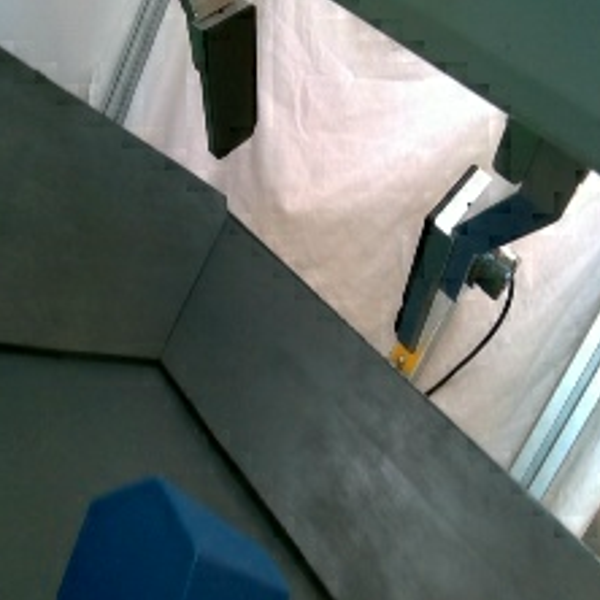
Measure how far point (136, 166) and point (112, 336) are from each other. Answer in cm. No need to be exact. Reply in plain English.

16 cm

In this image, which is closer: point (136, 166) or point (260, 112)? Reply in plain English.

Going with point (136, 166).

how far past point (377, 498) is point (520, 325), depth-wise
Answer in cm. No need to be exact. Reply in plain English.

Around 12 cm deeper.

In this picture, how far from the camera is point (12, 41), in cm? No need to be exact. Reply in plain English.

Somewhere near 82 cm.

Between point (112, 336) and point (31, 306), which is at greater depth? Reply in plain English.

Looks like point (112, 336).

